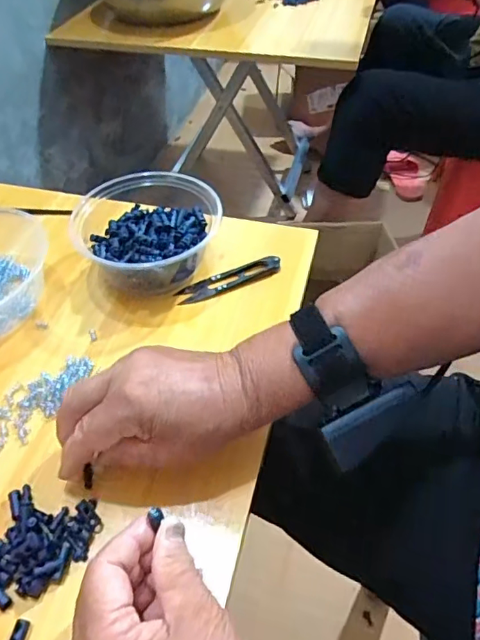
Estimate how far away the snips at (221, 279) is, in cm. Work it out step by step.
Endpoints: (178, 298), (280, 261)
Actual span ≈ 10.2 cm
Span in pixels = √((280 - 178)² + (298 - 261)²) = 109 px
Focal length ≈ 510 px
Depth = focal length × actual span / span in pixels = 510 × 10.2 / 109 = 47.7 cm
